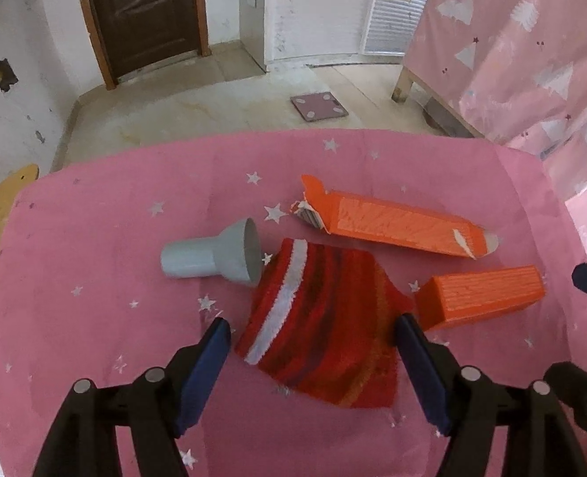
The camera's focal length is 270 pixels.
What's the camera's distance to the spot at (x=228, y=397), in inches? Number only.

4.2

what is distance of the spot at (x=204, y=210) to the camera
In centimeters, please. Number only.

15.4

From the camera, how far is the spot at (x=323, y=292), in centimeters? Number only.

11.4

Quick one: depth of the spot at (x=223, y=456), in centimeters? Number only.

9.3

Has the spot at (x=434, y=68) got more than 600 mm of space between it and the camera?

Yes.

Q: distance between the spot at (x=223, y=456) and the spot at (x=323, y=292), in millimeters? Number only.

92

